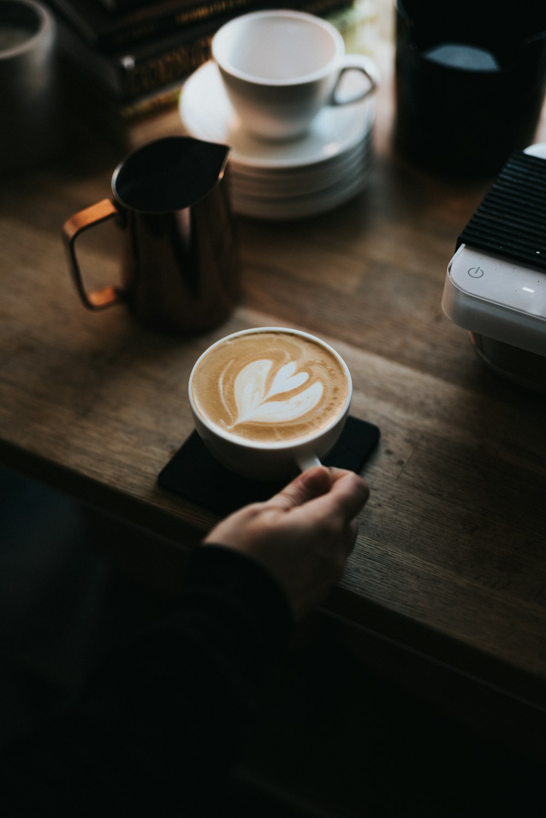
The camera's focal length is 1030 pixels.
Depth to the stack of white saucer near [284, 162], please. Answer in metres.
0.726
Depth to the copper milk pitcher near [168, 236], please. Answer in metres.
0.634
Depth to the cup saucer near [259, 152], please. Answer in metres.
0.740
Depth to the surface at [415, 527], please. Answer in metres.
0.603
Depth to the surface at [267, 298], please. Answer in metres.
0.719
